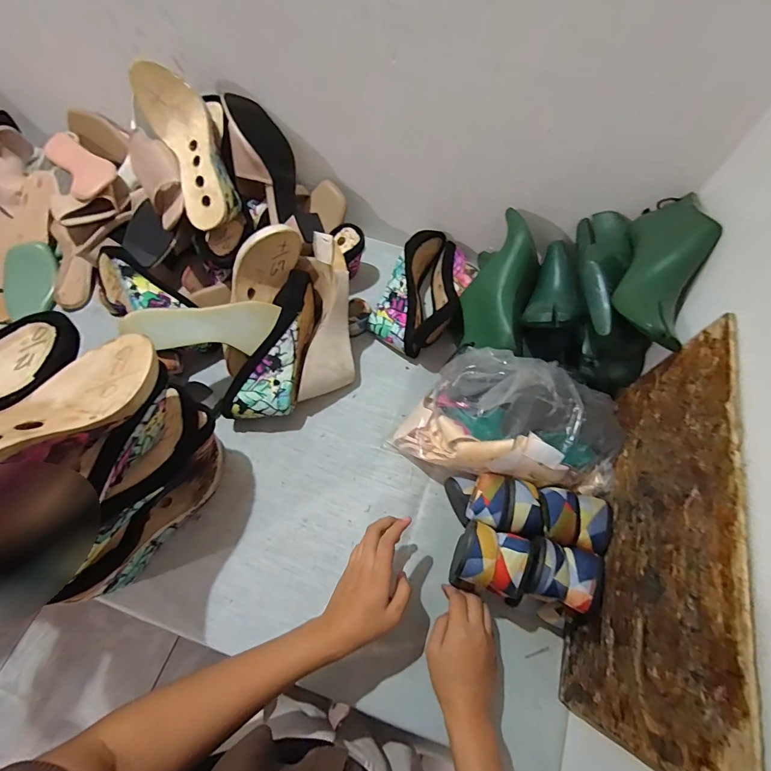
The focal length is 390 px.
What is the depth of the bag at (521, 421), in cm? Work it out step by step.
Opposite edges: (403, 421), (621, 445)
Physical size ~ 29.2 cm
Size in pixels = sqrt((621 - 403)**2 + (445 - 421)**2) = 219 px
Distance = focal length * physical size / size in pixels = 390 * 29.2 / 219 = 52.0 cm
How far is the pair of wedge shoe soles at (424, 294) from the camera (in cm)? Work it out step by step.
Opposite edges: (450, 240), (393, 350)
Physical size ~ 20.9 cm
Size in pixels = sqrt((450 - 393)**2 + (350 - 240)**2) = 124 px
Distance = focal length * physical size / size in pixels = 390 * 20.9 / 124 = 65.7 cm
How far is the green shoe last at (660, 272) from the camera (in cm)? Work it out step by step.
Opposite edges: (693, 193), (642, 333)
Physical size ~ 17.6 cm
Size in pixels = sqrt((693 - 642)**2 + (333 - 193)**2) = 149 px
Distance = focal length * physical size / size in pixels = 390 * 17.6 / 149 = 46.1 cm
